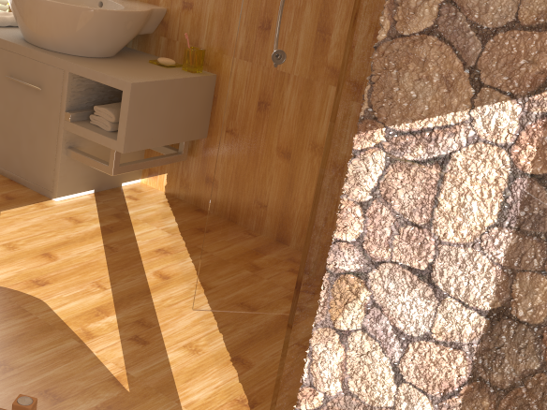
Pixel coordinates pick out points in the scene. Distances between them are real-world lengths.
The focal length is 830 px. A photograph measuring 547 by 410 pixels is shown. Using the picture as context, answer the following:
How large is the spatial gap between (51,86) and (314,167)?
124cm

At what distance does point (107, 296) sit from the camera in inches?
102

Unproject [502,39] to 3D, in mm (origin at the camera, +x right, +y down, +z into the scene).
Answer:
(378, -275, 1417)

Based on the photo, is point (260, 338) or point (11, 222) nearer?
point (260, 338)

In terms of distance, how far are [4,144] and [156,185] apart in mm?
677

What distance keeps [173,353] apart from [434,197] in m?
1.09

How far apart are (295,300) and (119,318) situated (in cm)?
90

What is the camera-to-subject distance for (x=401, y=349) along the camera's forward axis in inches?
64.3

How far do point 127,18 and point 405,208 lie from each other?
1.93 meters

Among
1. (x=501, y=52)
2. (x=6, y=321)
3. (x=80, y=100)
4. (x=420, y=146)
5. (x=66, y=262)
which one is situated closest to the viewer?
(x=501, y=52)

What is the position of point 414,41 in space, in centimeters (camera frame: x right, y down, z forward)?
(25, -29, 150)

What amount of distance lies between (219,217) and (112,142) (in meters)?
0.75

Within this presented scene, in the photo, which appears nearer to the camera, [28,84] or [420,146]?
[420,146]

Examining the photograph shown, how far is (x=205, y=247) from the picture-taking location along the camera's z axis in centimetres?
250

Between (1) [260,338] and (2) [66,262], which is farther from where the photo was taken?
(2) [66,262]

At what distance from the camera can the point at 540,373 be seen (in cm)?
149

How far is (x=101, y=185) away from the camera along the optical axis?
3.47 metres

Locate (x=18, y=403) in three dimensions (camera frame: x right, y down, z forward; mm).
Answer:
(-561, 439, 1791)

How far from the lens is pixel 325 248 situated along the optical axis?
169 centimetres

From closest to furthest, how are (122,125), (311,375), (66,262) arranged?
(311,375)
(66,262)
(122,125)

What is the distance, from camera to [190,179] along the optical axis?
351 centimetres

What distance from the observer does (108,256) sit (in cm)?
288

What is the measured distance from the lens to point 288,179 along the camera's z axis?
2.49m
